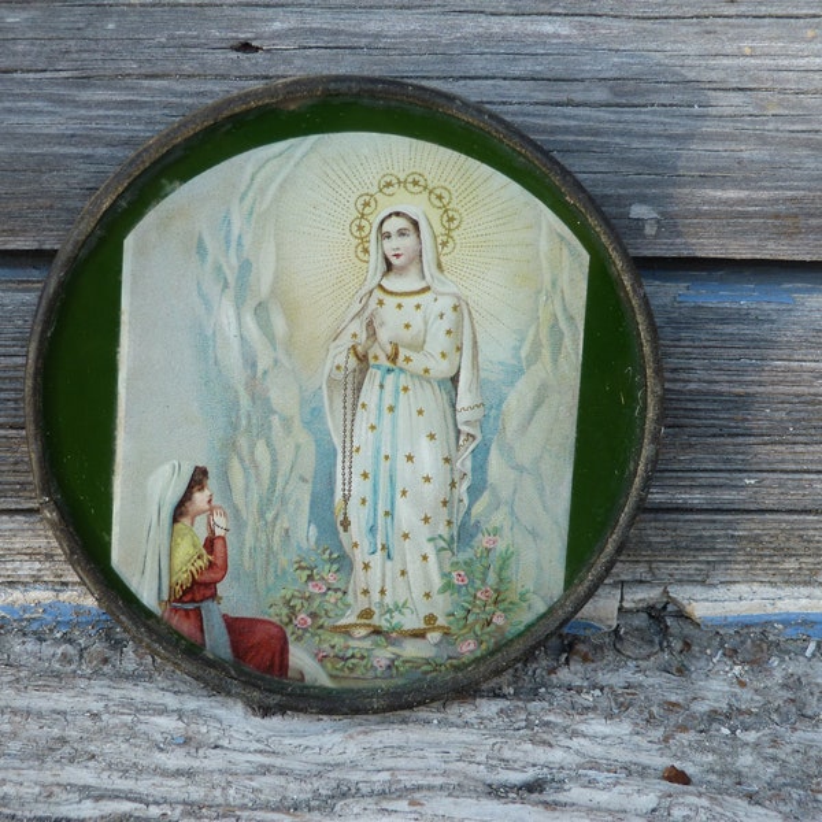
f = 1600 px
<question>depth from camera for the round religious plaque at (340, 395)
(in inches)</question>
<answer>12.2 inches</answer>
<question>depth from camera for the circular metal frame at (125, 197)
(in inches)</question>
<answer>11.7 inches</answer>
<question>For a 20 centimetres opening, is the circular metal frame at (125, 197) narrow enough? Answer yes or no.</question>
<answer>Yes</answer>
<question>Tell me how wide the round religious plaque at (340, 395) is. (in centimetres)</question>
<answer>12.1 centimetres</answer>
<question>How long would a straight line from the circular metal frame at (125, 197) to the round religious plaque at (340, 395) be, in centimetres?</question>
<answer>5.5 centimetres</answer>
